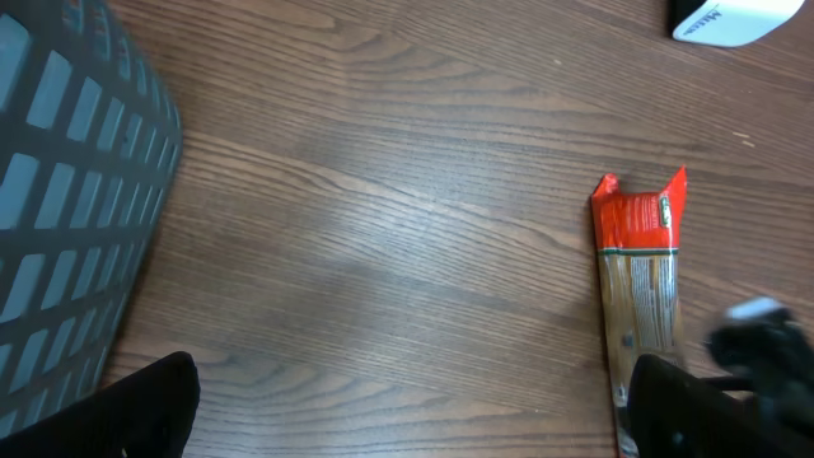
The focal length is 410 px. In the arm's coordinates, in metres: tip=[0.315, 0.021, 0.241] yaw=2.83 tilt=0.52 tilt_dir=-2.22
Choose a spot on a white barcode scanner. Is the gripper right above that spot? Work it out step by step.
White barcode scanner: at (719, 23)
Going straight down, the gripper lands at: (350, 279)
Gap right in the picture ~ 0.321 m
Gap up in the picture ~ 0.232 m
Picture right, in the arm's axes = (cos(yaw), sin(yaw)) = (cos(2.83), sin(2.83)) = (-0.952, 0.307)
Picture up, in the arm's axes = (-sin(yaw), cos(yaw)) = (-0.307, -0.952)
Move = gap right * picture right + gap up * picture up = 0.321 * (-0.952, 0.307) + 0.232 * (-0.307, -0.952) = (-0.377, -0.122) m
Goal = tip + move = (0.315, 0.021) + (-0.377, -0.122) = (-0.062, -0.101) m
Distance to move = sqrt((-0.377)**2 + (-0.122)**2) = 0.396 m
Lined up (within 0.02 m)? 0.396 >= 0.02, so no
